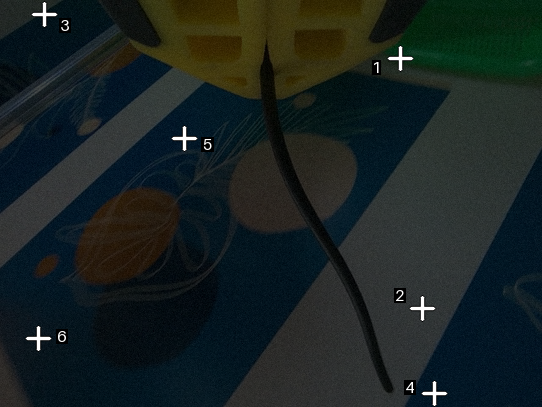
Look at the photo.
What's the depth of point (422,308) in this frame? 0.302 metres
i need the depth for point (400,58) 0.496 metres
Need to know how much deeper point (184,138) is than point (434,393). 0.293 metres
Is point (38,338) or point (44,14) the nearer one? Point (38,338)
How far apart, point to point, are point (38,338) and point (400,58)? 0.621 metres
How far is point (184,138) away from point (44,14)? 0.528 metres
